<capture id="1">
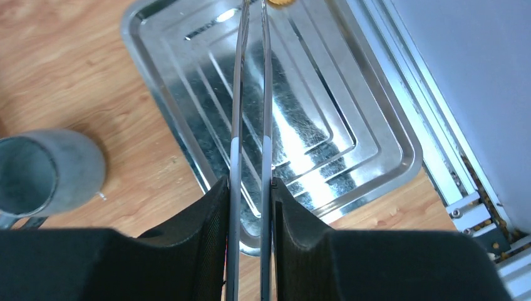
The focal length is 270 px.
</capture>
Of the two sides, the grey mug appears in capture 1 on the left.
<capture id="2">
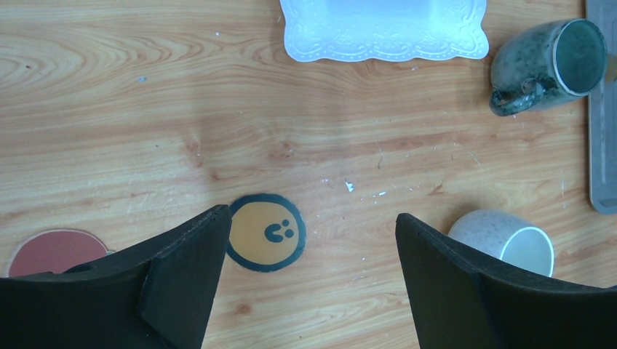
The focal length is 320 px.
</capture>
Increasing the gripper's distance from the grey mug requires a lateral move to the left.
